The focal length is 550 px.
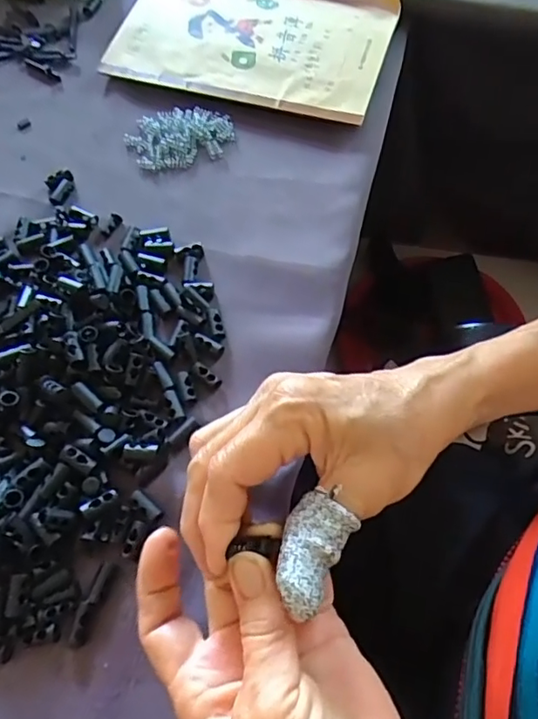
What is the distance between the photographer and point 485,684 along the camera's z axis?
0.295 metres

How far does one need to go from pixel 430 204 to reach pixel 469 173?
8.7cm

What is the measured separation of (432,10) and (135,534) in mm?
450

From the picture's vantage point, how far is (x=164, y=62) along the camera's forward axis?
0.423 m

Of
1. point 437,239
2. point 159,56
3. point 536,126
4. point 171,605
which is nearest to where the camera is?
point 171,605

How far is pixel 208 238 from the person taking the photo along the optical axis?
359 mm

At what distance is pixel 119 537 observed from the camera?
281 mm

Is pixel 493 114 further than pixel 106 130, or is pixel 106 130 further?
pixel 493 114

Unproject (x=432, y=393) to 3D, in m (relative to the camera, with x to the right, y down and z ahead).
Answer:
(0.069, 0.014, 0.229)

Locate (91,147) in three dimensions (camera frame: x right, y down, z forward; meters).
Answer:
(-0.128, -0.155, 0.403)

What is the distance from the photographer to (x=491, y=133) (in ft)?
1.757

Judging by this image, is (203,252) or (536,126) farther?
(536,126)

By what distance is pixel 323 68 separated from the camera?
0.406m

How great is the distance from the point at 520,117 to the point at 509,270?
12.29 inches

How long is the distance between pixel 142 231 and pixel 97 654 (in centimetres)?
23.8

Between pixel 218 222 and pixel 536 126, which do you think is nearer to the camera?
pixel 218 222

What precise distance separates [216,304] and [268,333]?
0.037m

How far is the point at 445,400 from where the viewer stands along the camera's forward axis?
9.11 inches

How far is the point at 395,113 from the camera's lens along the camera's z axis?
543 millimetres

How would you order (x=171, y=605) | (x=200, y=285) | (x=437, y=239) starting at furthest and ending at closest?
(x=437, y=239) → (x=200, y=285) → (x=171, y=605)

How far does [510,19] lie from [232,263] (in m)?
0.310

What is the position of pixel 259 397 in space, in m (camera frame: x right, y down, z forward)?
(-0.004, 0.016, 0.237)

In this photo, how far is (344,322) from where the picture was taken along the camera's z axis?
2.276 ft
